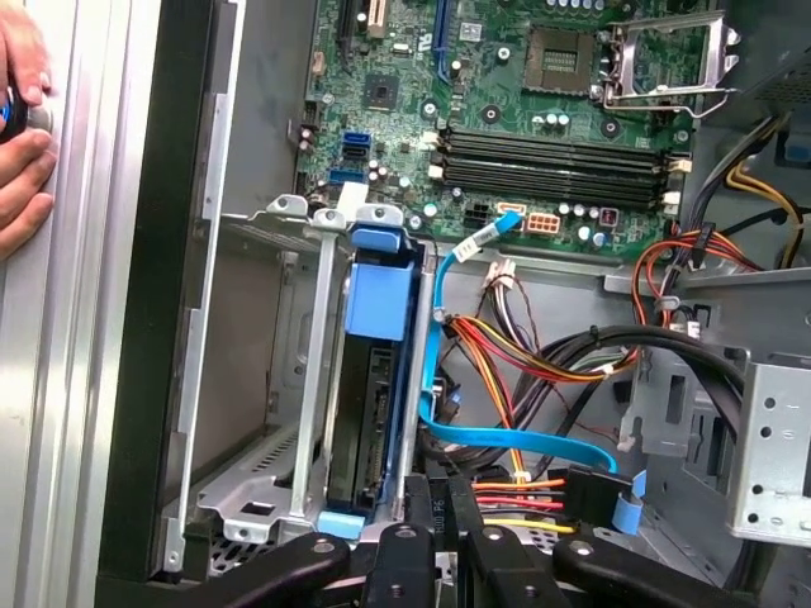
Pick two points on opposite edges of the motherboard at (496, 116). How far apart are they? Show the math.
Actual size: about 24.0 cm
Endpoints: (305, 103), (692, 131)
Size in the image = sqrt((692 - 305)^2 + (131 - 103)^2) = 388 px
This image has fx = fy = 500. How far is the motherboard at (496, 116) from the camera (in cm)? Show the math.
Distance = focal length * actual size / size in the image = 500 * 24.0 / 388 = 30.9 cm
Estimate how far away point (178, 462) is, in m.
0.18
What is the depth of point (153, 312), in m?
0.17
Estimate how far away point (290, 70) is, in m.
0.29
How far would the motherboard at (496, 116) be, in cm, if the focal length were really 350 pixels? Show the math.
Distance = focal length * actual size / size in the image = 350 * 24.0 / 388 = 21.6 cm
